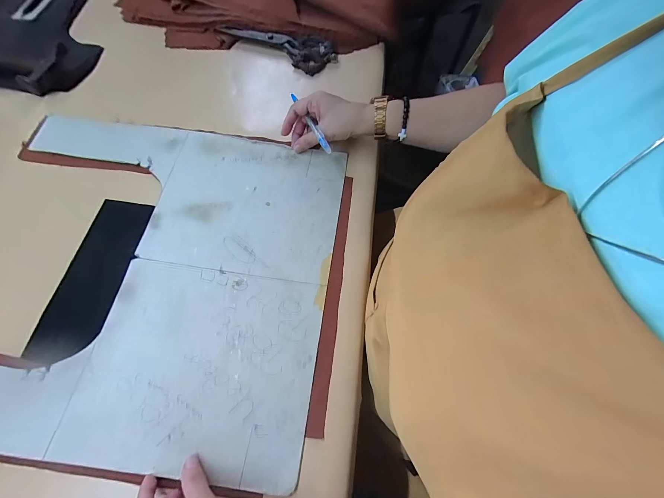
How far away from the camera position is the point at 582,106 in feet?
0.51

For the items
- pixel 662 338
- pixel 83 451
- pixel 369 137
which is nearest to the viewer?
pixel 662 338

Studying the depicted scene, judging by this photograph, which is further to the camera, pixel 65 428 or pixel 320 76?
pixel 320 76

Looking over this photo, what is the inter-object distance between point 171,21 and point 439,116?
1.805ft

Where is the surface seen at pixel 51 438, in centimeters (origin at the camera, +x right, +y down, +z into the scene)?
(-29.2, 19.7, 29.3)

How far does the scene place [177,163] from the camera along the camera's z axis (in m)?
0.42

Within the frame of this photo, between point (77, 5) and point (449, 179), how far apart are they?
0.76m

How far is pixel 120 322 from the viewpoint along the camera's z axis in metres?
0.34

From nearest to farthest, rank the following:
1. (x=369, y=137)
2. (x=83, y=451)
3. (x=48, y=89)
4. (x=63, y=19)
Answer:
(x=83, y=451) < (x=369, y=137) < (x=48, y=89) < (x=63, y=19)

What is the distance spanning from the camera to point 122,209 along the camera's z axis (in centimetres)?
40.6

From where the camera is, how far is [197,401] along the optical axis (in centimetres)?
31.7

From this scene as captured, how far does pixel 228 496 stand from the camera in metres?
0.29

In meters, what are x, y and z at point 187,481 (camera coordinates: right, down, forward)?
(-0.140, 0.224, 0.270)

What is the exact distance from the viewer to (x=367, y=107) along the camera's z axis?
1.332 ft

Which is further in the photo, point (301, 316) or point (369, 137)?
point (369, 137)

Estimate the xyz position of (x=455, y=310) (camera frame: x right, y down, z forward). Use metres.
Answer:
(0.077, 0.038, 0.175)

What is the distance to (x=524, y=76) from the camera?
0.21 metres

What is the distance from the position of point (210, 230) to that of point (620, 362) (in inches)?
16.05

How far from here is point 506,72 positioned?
0.24m

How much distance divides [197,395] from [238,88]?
1.549ft

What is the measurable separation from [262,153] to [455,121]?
288 millimetres

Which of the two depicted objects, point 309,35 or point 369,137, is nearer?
point 369,137

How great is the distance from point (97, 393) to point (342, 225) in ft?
1.14
